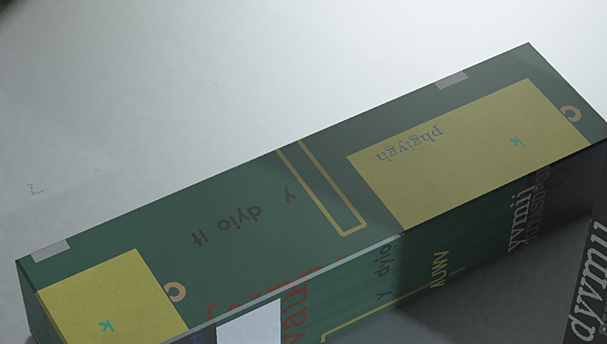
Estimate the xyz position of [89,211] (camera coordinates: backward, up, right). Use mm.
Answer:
(-488, -12, -67)

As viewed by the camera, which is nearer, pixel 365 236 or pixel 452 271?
pixel 365 236

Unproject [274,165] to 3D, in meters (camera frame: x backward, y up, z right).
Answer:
(-0.454, 0.002, -0.008)

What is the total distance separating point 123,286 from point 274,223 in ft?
0.15

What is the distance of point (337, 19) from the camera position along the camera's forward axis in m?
0.55

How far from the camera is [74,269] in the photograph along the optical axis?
0.43 m

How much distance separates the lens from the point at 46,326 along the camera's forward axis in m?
0.43

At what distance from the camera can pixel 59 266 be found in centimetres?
42.9

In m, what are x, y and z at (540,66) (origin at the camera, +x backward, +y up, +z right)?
(-0.482, 0.033, 0.073)

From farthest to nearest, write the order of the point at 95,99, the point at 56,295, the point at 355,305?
the point at 95,99
the point at 355,305
the point at 56,295

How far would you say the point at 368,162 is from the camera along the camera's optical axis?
17.93 inches

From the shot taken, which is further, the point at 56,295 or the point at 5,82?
the point at 5,82

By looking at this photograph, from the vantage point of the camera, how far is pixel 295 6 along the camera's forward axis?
1.808ft

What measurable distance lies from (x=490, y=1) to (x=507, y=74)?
80mm

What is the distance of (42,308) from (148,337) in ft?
0.10

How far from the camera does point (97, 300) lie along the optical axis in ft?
1.38

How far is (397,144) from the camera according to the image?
1.510ft

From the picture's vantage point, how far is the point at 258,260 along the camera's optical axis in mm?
431

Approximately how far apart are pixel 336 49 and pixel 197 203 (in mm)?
113

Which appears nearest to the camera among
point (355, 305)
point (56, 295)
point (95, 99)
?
point (56, 295)

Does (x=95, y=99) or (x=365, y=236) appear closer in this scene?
(x=365, y=236)

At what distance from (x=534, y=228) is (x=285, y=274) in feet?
0.29

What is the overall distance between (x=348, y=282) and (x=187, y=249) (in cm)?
4.6
